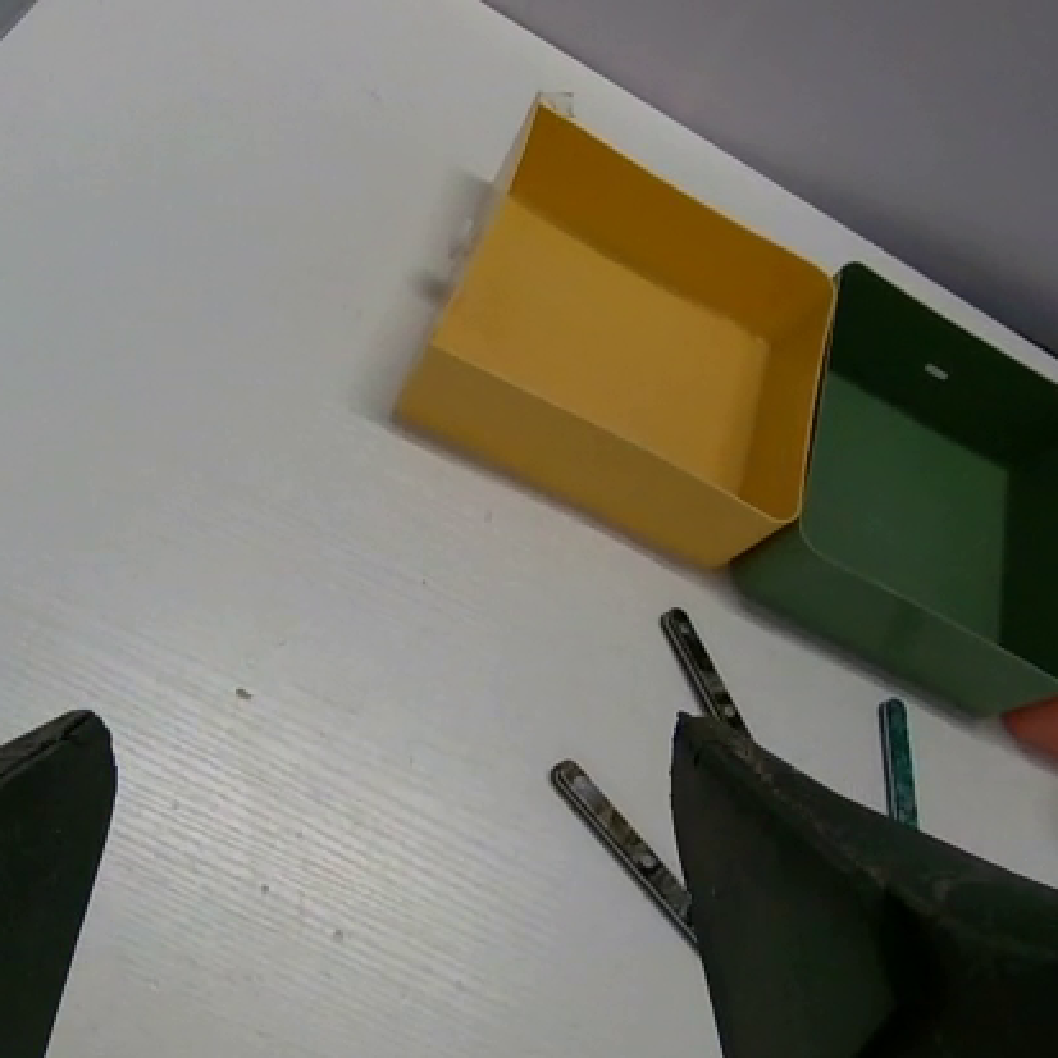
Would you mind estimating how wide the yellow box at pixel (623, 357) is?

~204 mm

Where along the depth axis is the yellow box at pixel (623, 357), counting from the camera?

~565 mm

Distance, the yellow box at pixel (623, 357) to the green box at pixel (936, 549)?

~221 mm

